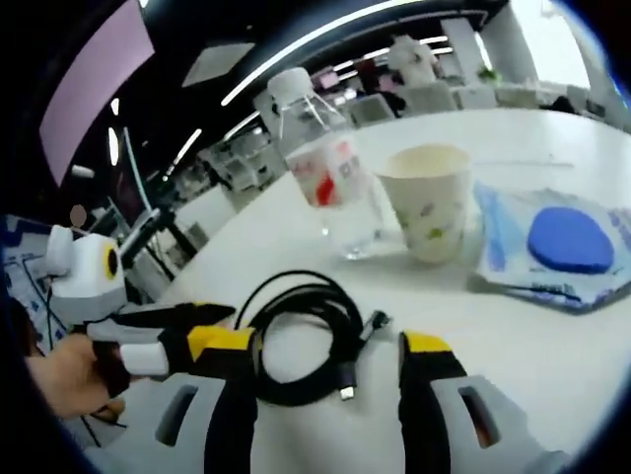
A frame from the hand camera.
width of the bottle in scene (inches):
2
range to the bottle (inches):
5
